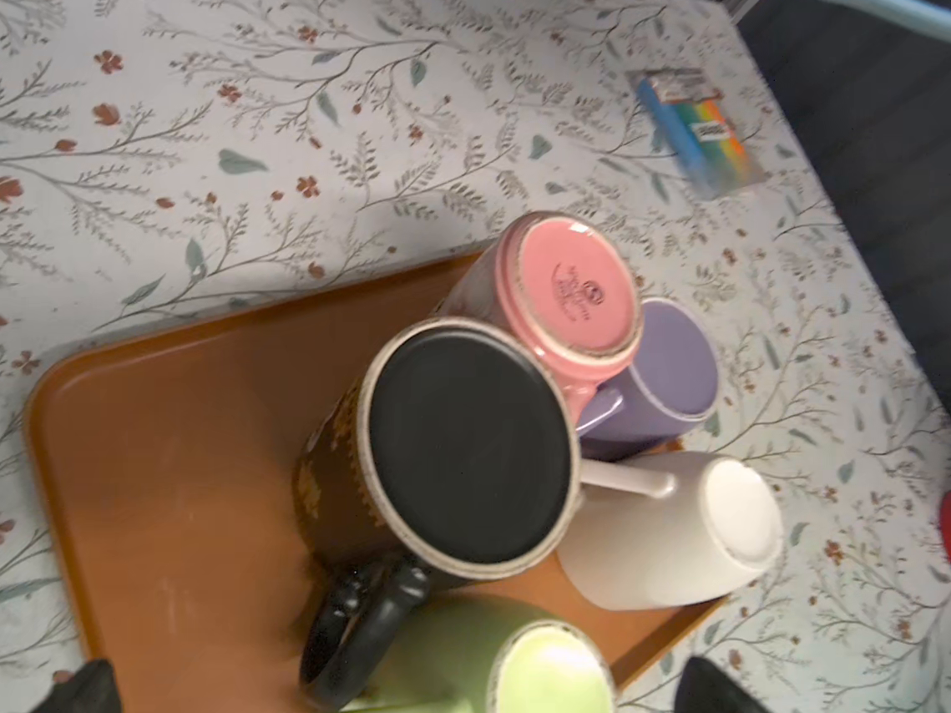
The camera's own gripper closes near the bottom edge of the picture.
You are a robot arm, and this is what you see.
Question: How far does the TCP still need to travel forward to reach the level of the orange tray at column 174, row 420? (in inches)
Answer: around 7.6 inches

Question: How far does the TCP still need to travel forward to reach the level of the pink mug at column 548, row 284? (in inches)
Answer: around 7.7 inches

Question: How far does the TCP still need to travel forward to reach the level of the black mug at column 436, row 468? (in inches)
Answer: around 4.6 inches

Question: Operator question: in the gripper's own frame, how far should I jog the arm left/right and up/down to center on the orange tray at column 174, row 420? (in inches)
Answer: left: 4.4 inches, then down: 2.6 inches

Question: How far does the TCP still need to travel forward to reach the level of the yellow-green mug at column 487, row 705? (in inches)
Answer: around 2.7 inches

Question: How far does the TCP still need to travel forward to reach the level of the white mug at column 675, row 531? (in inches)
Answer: around 6.1 inches

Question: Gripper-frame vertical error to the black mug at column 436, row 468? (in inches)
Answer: down: 1.7 inches

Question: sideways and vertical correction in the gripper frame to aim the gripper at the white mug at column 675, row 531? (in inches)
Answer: right: 5.6 inches, then down: 4.1 inches

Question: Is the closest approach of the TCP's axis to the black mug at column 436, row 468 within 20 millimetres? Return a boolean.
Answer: false

